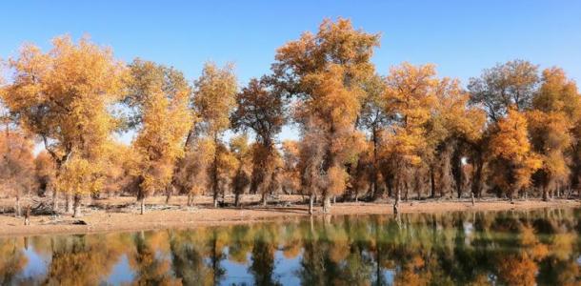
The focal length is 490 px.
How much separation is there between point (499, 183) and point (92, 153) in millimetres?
53694

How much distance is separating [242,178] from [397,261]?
51.1 m

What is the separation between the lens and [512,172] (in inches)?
2611

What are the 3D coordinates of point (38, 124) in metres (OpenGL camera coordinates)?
(-23.24, 1.71, -44.78)

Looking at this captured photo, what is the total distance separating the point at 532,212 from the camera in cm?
5388

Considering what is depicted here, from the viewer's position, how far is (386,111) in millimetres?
61281

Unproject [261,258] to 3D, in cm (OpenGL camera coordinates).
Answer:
(-151, -600, -2516)

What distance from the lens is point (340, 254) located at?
25703 millimetres

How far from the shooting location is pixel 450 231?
1379 inches

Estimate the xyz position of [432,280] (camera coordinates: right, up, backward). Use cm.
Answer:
(556, -537, -1895)

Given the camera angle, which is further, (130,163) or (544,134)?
(544,134)

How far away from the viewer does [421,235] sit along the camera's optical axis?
107 ft

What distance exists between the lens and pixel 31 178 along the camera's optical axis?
7288 centimetres

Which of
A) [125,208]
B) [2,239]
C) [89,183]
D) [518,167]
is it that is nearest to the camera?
[2,239]

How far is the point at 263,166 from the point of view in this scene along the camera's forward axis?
59156 millimetres

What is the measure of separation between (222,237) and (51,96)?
867 inches

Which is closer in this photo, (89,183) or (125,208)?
(89,183)

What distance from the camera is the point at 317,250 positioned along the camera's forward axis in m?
27.2

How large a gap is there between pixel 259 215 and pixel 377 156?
1885 cm

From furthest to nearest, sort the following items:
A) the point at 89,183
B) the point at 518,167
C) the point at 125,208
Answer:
the point at 518,167 → the point at 125,208 → the point at 89,183

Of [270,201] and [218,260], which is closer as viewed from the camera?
[218,260]

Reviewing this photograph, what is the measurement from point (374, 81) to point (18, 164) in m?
44.0

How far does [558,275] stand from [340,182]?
1281 inches
